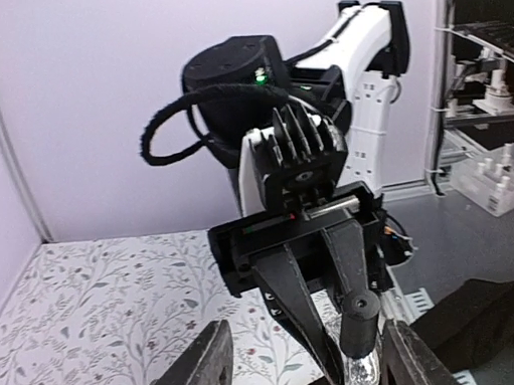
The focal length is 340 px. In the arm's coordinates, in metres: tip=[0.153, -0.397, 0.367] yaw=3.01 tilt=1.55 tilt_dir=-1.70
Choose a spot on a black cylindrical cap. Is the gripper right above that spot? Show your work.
Black cylindrical cap: at (361, 307)
Spot straight below the gripper: below the image
Gap right in the image ≈ 0.019 m
Gap up in the image ≈ 0.023 m
Image right, in the arm's axes = (cos(yaw), sin(yaw)) = (cos(3.01), sin(3.01)) = (-0.991, 0.131)
Image up, in the arm's axes = (-sin(yaw), cos(yaw)) = (-0.131, -0.991)
Move = gap right · image right + gap up · image up = 0.019 · (-0.991, 0.131) + 0.023 · (-0.131, -0.991) = (-0.022, -0.020) m
Goal = tip + move = (0.153, -0.397) + (-0.022, -0.020) = (0.131, -0.417) m
Length of the move = √((-0.022)² + (-0.020)²) = 0.030 m
Lined up (within 0.02 m)? 0.030 ≥ 0.02, so no
